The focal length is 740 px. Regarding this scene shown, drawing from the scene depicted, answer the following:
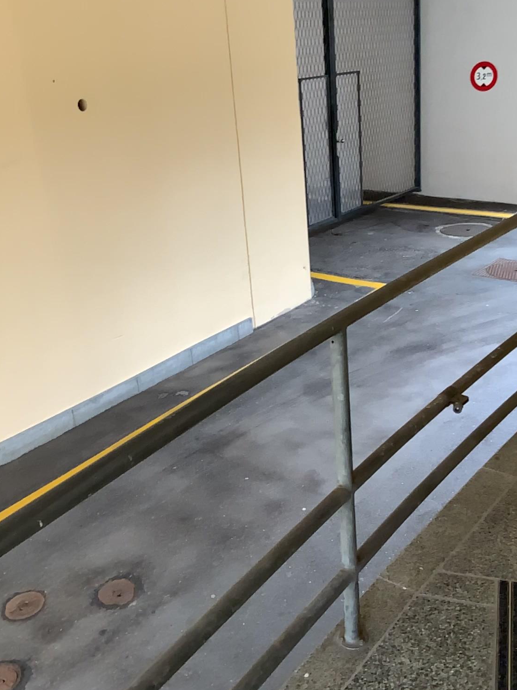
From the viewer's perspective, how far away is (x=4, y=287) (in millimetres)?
4748

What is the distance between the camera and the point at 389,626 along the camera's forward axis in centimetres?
208

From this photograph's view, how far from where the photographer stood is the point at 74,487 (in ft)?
3.74

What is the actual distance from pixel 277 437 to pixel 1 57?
2.96 m

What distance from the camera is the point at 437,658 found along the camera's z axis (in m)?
1.96

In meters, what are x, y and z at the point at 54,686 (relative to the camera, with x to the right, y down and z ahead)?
(-0.85, 1.41, 3.17)

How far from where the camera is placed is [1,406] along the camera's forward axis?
4927 millimetres

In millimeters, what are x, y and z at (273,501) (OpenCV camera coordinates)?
(87, 877, 4242)

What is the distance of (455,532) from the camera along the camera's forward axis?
2450 millimetres

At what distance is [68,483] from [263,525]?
3.02 meters

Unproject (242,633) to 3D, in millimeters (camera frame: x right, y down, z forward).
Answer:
(-63, 1136, 2996)

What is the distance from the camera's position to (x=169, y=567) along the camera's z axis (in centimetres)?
387

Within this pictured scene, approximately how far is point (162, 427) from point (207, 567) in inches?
106

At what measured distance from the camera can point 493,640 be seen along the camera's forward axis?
2.00 meters

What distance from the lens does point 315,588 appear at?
3144mm
